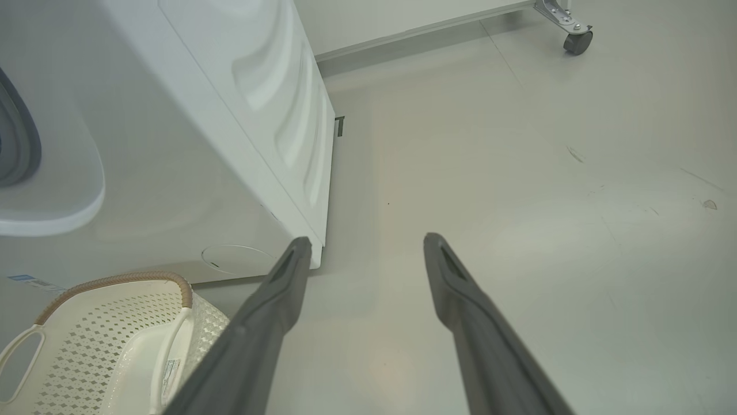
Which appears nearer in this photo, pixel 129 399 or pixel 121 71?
pixel 121 71

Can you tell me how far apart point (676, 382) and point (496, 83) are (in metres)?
0.614

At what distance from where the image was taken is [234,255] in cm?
41.1

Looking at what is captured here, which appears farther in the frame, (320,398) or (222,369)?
(320,398)

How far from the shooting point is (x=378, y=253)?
47.6cm

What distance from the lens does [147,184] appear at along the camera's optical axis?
282mm

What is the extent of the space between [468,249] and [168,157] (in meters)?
0.401

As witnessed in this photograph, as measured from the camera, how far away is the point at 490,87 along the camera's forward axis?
66.7 centimetres

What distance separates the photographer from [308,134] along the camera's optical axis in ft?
1.561

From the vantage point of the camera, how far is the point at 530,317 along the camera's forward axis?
36.7 centimetres

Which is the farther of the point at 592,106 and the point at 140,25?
the point at 592,106

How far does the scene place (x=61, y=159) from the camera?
273mm

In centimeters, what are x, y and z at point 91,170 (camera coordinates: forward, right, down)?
(28.3, -28.3, -3.6)

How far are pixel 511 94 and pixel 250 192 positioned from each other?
606 mm

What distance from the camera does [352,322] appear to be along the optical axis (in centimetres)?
41.8

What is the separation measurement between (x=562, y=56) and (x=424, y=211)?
0.546 m

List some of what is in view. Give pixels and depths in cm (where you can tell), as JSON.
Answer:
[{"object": "basket", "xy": [132, 346], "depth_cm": 47.6}, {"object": "washing machine", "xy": [202, 144], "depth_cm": 24.4}, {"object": "grey ring", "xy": [22, 146]}]

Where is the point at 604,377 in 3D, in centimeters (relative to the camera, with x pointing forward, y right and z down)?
(31.1, 26.8, 19.6)
